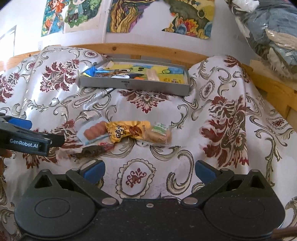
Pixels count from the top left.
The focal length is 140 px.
### Determine whether the yellow packet at pixel (128, 129) or the spot at (182, 24) is closer to the camera.
The yellow packet at pixel (128, 129)

### Check the photo: how much farther is the spot at (167, 22) than the spot at (116, 80)?
~14.9 cm

### Distance from the yellow packet at pixel (128, 129) to the spot at (182, 24)?
~59.8 cm

### Am I right that the dark brown wrapper at pixel (91, 151) is closer to the camera than the green label at pixel (159, 127), or not? (yes/no)
Yes

### The spot at (93, 187) — depth?
~6.4 cm

